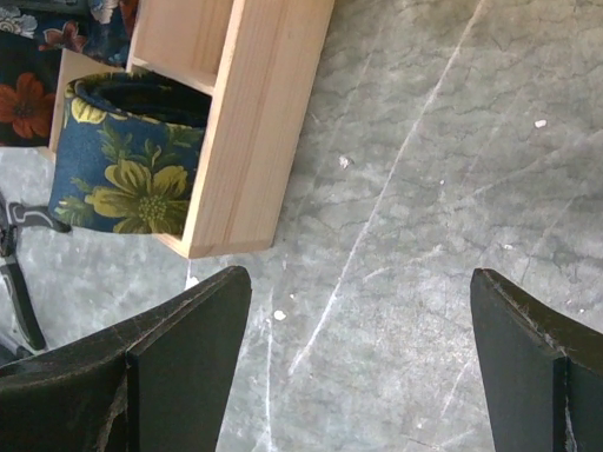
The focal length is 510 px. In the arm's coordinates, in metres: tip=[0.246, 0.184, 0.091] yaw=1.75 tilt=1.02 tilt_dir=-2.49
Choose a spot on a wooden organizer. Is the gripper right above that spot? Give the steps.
Wooden organizer: at (236, 5)
Going straight down, the gripper lands at: (480, 257)
Error right in the image ≈ -0.085 m
Error up in the image ≈ 0.108 m
Image right, in the arm's axes = (cos(yaw), sin(yaw)) = (cos(1.75), sin(1.75)) = (-0.178, 0.984)
Image up, in the arm's axes = (-sin(yaw), cos(yaw)) = (-0.984, -0.178)
Move = error right × image right + error up × image up = -0.085 × (-0.178, 0.984) + 0.108 × (-0.984, -0.178) = (-0.091, -0.103) m
Goal = tip + move = (0.246, 0.184) + (-0.091, -0.103) = (0.155, 0.081) m
Length of the move = √((-0.091)² + (-0.103)²) = 0.137 m
Lined up (within 0.02 m)? 0.137 ≥ 0.02, so no
